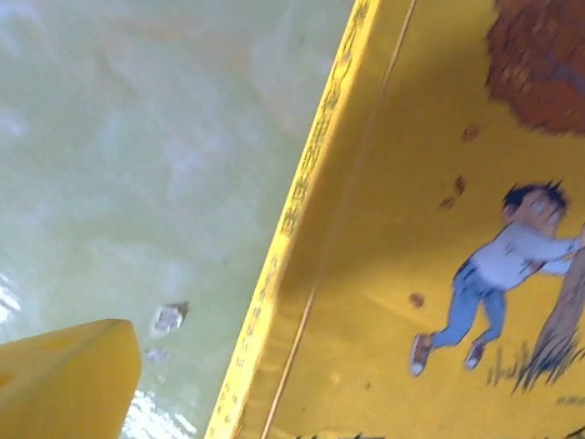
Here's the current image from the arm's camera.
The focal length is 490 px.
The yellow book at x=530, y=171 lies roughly 6.3 centimeters from the fingertips.
